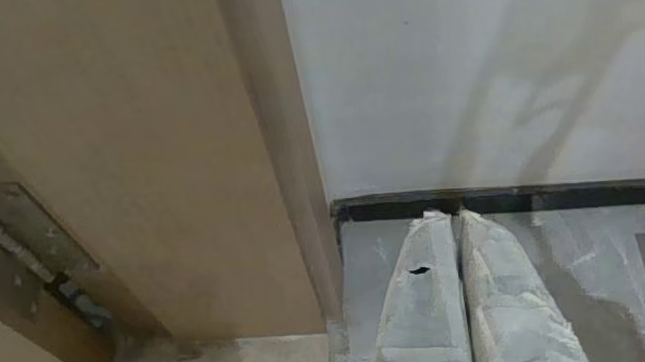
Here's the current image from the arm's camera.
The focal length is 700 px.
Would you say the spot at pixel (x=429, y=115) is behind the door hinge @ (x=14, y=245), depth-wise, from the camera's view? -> Yes.
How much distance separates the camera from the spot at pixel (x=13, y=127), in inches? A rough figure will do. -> Estimated at 18in.
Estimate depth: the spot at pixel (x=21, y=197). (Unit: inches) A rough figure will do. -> Somewhere near 22in.
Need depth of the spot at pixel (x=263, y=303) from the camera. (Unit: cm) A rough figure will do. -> Close to 72cm.
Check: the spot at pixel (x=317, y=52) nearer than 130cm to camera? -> Yes.
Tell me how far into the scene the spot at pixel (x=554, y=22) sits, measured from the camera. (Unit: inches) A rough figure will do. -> I'd say 24in.
